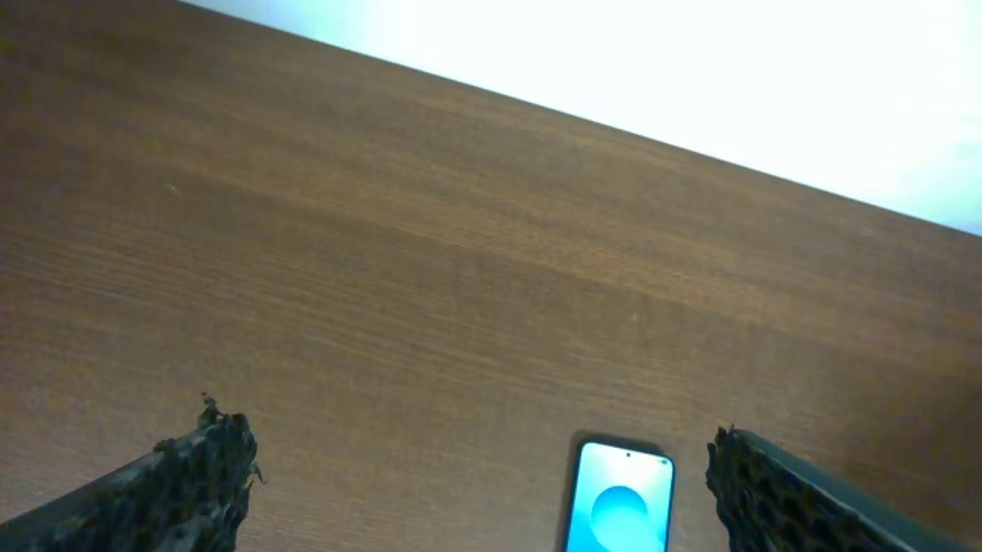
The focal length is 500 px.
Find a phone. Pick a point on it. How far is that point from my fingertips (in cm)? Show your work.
Where the fingertips would meet: pixel (487, 453), depth ≈ 9.5 cm
Phone: pixel (619, 512), depth ≈ 36.4 cm
Ahead = object depth − fingertip depth = 36.4 − 9.5 = 26.9 cm
Right of the fingertips ≈ 9.4 cm
Down from the fingertips ≈ 14.0 cm
Distance = √(ahead² + right² + down²) = √(26.9² + 9.4² + 14.0²) = 31.7 cm
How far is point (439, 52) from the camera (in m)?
0.417
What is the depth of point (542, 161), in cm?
44.0
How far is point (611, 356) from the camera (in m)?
0.404
